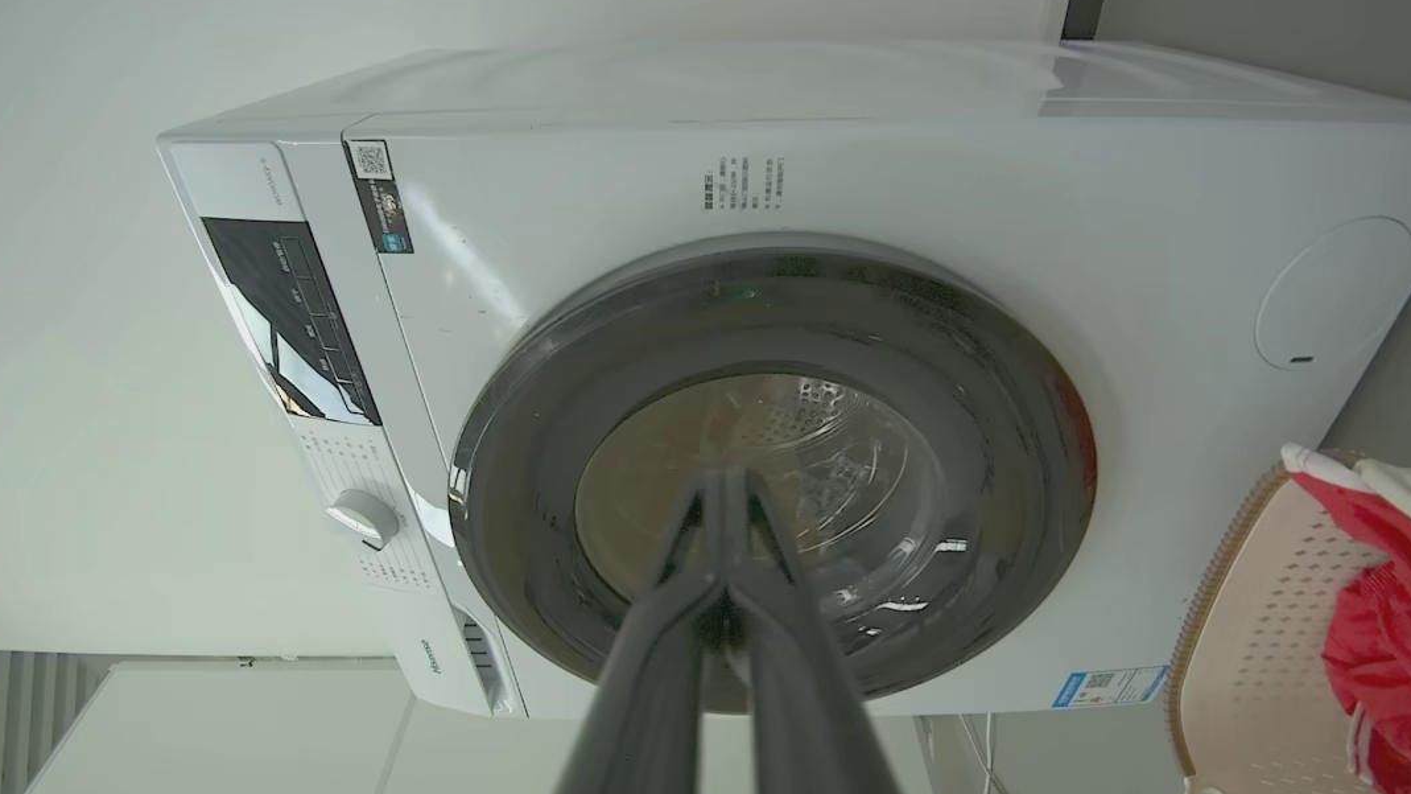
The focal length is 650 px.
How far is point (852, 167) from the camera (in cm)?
37.3
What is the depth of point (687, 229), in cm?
39.4
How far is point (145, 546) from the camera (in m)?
1.360
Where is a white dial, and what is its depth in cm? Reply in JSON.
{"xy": [359, 514], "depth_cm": 52.9}
